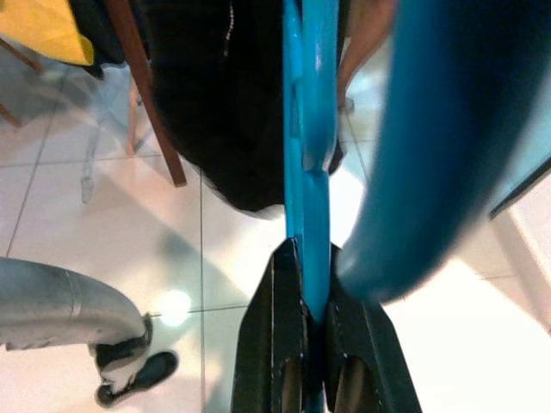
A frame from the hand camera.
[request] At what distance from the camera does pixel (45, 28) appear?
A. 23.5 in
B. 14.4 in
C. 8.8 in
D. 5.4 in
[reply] A
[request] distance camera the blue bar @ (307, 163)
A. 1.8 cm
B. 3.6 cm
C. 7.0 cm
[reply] C
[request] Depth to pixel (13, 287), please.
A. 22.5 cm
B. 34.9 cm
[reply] B
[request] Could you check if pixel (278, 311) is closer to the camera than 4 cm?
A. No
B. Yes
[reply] A
